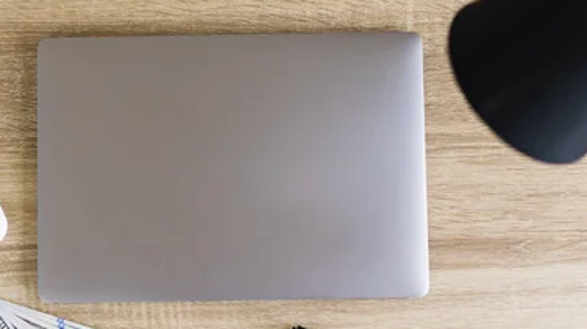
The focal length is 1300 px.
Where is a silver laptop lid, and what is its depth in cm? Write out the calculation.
Location: (230, 167)
Edges: (39, 170), (423, 164)
Span in the image = √((423 - 39)² + (170 - 164)²) = 384 px
Real span ≈ 33.9 cm
Distance from the camera = focal length × real span / span in the image = 1300 × 33.9 / 384 = 114.8 cm
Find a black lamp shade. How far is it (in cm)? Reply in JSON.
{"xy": [551, 60], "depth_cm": 85.2}
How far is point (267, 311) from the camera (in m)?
1.167
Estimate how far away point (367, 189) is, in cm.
113.8
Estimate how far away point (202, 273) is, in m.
1.143
